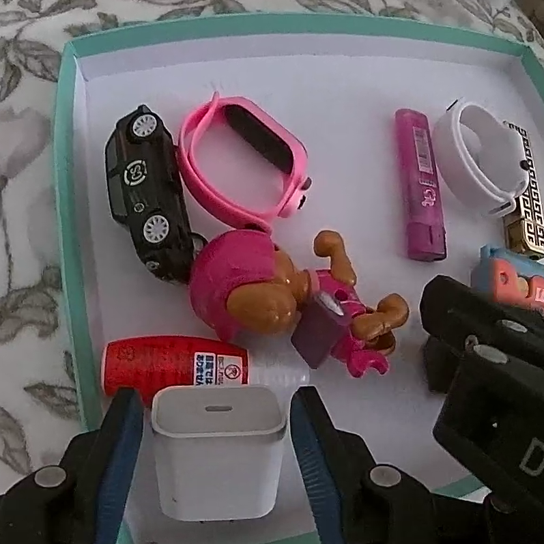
Could you tell me the width of the black toy car?
Answer: About 2.9 centimeters.
Find the depth of the teal-rimmed white tray.
Answer: About 15.3 centimeters.
Say the depth of the white charger.
Answer: About 12.1 centimeters.
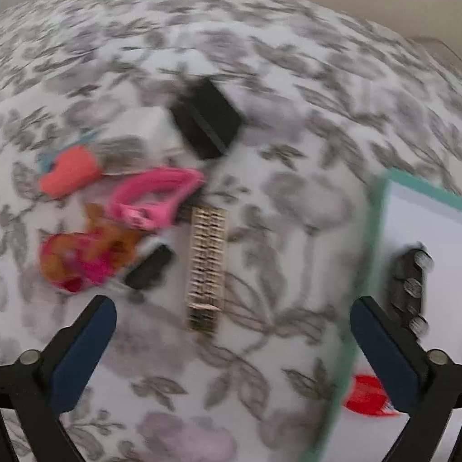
Could you tell me the width of the slim gold-and-black patterned bar?
Answer: About 2.3 centimeters.
Find the depth of the black cube-shaped charger.
Answer: About 18.1 centimeters.
Say the depth of the small black square block.
Answer: About 17.1 centimeters.
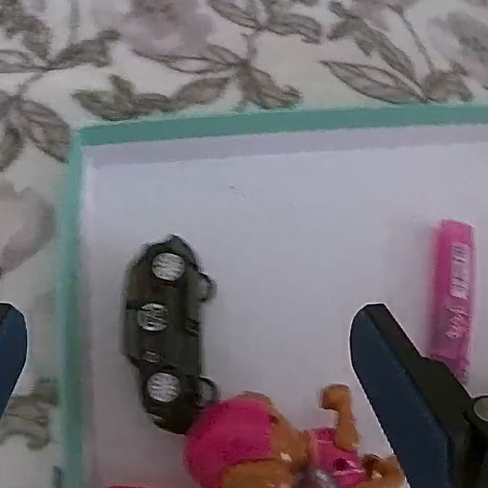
Find the depth of the teal-rimmed white tray.
Answer: About 22.1 centimeters.
Say the depth of the black toy car.
Answer: About 16.7 centimeters.
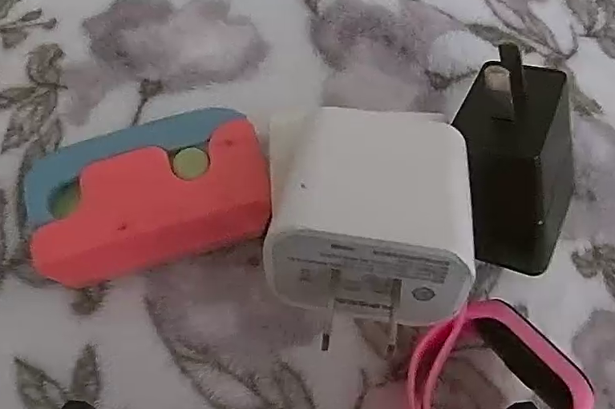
Find the depth of the white plug adapter @ (370, 215).
Answer: About 9.3 centimeters.
Say the depth of the black plug adapter @ (519, 174).
Answer: About 11.4 centimeters.
